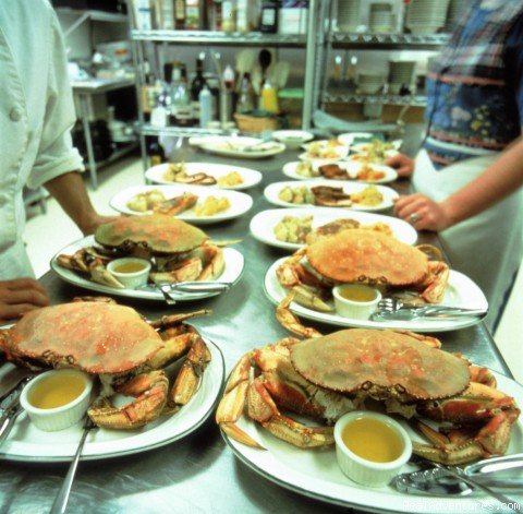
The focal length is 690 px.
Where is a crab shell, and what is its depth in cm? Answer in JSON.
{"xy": [379, 363], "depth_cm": 68.8}
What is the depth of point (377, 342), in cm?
71.0
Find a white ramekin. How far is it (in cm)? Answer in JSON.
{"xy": [364, 465], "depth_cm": 61.8}
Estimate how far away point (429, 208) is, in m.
1.137
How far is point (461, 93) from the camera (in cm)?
118.6
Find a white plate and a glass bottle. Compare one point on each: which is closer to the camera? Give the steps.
White plate: at (451, 297), depth ≈ 90.7 cm
Glass bottle: at (197, 88), depth ≈ 259.7 cm
Depths: 90.7 < 259.7
Closer to the camera: white plate
